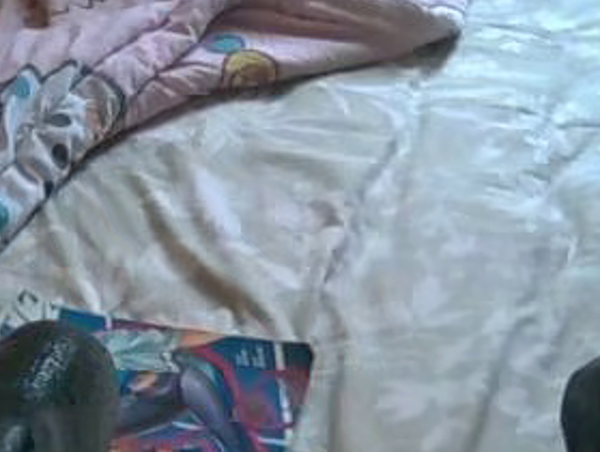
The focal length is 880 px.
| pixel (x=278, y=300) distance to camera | 603 millimeters |
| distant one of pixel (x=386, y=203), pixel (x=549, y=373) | Pixel (x=386, y=203) |
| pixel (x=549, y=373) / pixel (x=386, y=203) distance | 217 millimeters |
